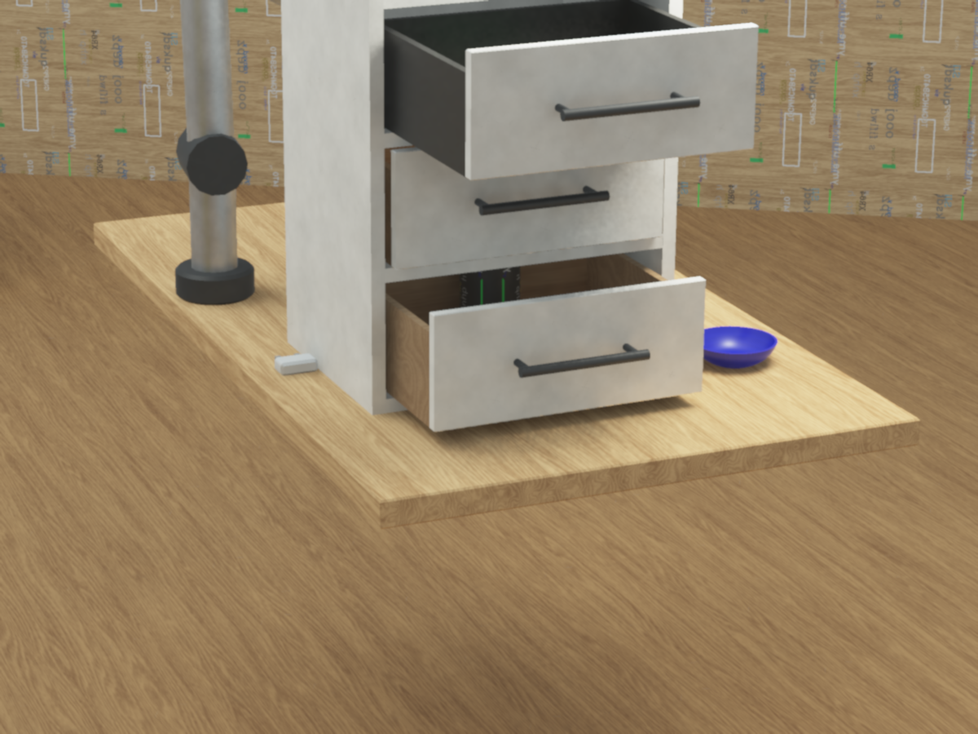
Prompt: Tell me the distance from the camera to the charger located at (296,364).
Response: About 295 centimeters.

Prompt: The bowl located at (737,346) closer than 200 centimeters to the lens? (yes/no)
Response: No.

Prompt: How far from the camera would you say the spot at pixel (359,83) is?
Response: About 275 centimeters.

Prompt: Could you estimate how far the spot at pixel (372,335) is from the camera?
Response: About 281 centimeters.

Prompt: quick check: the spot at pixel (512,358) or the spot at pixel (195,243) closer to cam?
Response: The spot at pixel (512,358).

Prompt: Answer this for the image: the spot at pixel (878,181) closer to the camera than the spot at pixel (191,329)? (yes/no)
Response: No.

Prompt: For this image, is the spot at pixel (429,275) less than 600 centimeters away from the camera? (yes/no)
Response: Yes.

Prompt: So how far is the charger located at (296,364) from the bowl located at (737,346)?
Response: About 49 centimeters.

